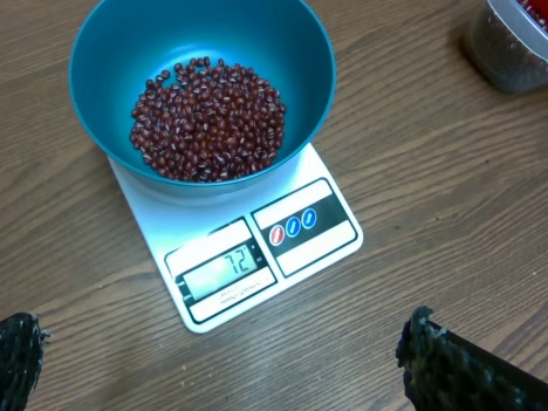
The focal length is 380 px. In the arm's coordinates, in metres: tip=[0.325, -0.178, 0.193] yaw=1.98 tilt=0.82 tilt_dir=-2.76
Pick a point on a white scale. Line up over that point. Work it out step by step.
White scale: pixel (239, 247)
Spot straight below the gripper: (215, 341)
Offset right in the image ≈ 0.017 m
Offset up in the image ≈ 0.067 m
Image right, in the arm's axes = (cos(yaw), sin(yaw)) = (cos(1.98), sin(1.98)) = (-0.398, 0.917)
Image up, in the arm's axes = (-sin(yaw), cos(yaw)) = (-0.917, -0.398)
Move = offset right × image right + offset up × image up = 0.017 × (-0.398, 0.917) + 0.067 × (-0.917, -0.398) = (-0.068, -0.011) m
Target = tip + move = (0.325, -0.178) + (-0.068, -0.011) = (0.257, -0.189) m
Length of the move = √((-0.068)² + (-0.011)²) = 0.069 m
Lined up before moving (within 0.02 m)? 0.069 ≥ 0.02, so no
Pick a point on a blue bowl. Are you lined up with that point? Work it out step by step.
Blue bowl: pixel (150, 28)
Spot straight below the gripper: (215, 341)
Offset right in the image ≈ -0.054 m
Offset up in the image ≈ 0.224 m
Image right, in the arm's axes = (cos(yaw), sin(yaw)) = (cos(1.98), sin(1.98)) = (-0.398, 0.917)
Image up, in the arm's axes = (-sin(yaw), cos(yaw)) = (-0.917, -0.398)
Move = offset right × image right + offset up × image up = -0.054 × (-0.398, 0.917) + 0.224 × (-0.917, -0.398) = (-0.184, -0.139) m
Target = tip + move = (0.325, -0.178) + (-0.184, -0.139) = (0.141, -0.317) m
Length of the move = √((-0.184)² + (-0.139)²) = 0.231 m
Lined up (within 0.02 m)? 0.231 ≥ 0.02, so no
